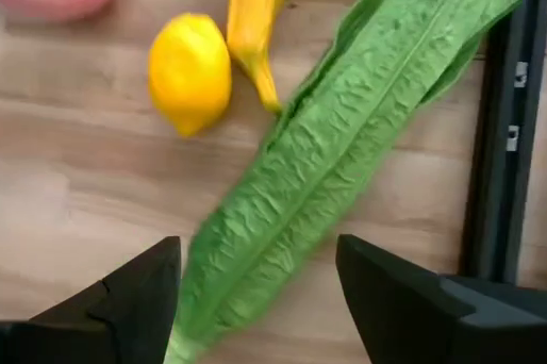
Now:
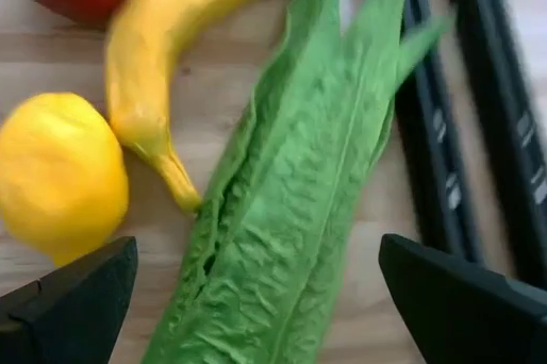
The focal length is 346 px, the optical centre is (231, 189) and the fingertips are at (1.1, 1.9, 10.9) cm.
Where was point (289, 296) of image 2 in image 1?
[317, 172]
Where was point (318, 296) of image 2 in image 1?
[344, 183]
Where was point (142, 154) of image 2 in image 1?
[244, 67]
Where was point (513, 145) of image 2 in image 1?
out of view
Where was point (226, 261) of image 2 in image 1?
[281, 143]
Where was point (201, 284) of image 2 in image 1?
[263, 157]
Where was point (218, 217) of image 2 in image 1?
[287, 117]
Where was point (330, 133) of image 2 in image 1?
[388, 64]
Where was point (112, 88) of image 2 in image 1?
[231, 14]
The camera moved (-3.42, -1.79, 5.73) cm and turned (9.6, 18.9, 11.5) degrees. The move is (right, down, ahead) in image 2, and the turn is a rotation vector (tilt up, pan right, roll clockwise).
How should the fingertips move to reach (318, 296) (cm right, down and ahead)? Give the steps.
Match in image 1: (344, 183)
Lens distortion: small
Corrected for the turn = (344, 183) rotated by (-9.6, -18.9, -11.5) degrees = (229, 230)
Parallax in x = 229 - 318 = -89 px
Pixels from centre = 229 - 231 = -2 px
Depth = (focal length * move right - pixels from centre * move ahead) / parallax = (346 * (-3.42) - (-2) * 5.73) / (-89) = (-1183.32 - (-11.46)) / (-89) = -1171.86 / (-89) = 13.2 cm
Right of the camera = (x - centre x) * depth / focal length = (318 - 231) * 13.2 / 346 = 3.3 cm
Down from the camera = (y - centre y) * depth / focal length = (296 - 189) * 13.2 / 346 = 4.1 cm
Offset = (right, down, depth) - fingertips = (3.3, 4.1, 13.2) - (1.1, 1.9, 10.9) = (2.2, 2.2, 2.3) cm
Would closing now pinch that exact spot? no
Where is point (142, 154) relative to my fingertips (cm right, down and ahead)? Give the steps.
Match in image 1: (244, 67)
Lens distortion: small
Corrected for the turn = (244, 67) rotated by (-9.6, -18.9, -11.5) degrees = (110, 136)
Parallax in x = 110 - 142 = -32 px
Pixels from centre = 110 - 231 = -121 px
Depth = (focal length * move right - pixels from centre * move ahead) / parallax = (346 * (-3.42) - (-121) * 5.73) / (-32) = (-1183.32 - (-693.33)) / (-32) = -489.99 / (-32) = 15.3 cm
Right of the camera = (x - centre x) * depth / focal length = (142 - 231) * 15.3 / 346 = -3.9 cm
Down from the camera = (y - centre y) * depth / focal length = (154 - 189) * 15.3 / 346 = -1.5 cm
Offset = (right, down, depth) - fingertips = (-3.9, -1.5, 15.3) - (1.1, 1.9, 10.9) = (-5.0, -3.4, 4.4) cm
Would closing now pinch that exact spot? no
